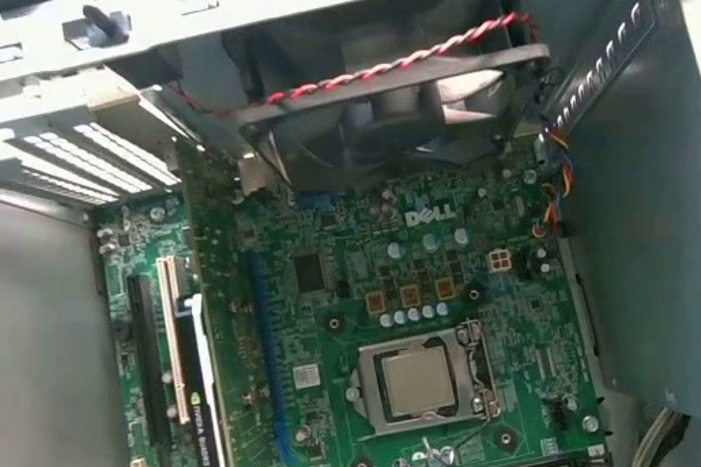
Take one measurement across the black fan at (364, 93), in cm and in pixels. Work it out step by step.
Real span ≈ 8.8 cm
Edges: (238, 121), (546, 53)
Span in pixels = sqrt((546 - 238)^2 + (121 - 53)^2) = 315 px
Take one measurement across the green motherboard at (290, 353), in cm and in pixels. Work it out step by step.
Real span ≈ 24.4 cm
Edges: (121, 373), (578, 321)
Span in pixels = sqrt((578 - 121)^2 + (373 - 321)^2) = 460 px
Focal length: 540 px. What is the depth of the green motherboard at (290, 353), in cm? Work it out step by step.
Distance from the camera = focal length * real span / span in pixels = 540 * 24.4 / 460 = 28.6 cm
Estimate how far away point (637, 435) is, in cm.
28.0
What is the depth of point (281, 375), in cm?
28.3
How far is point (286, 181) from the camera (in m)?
0.214
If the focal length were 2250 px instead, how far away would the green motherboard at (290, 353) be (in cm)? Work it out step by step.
Distance from the camera = focal length * real span / span in pixels = 2250 * 24.4 / 460 = 119.3 cm
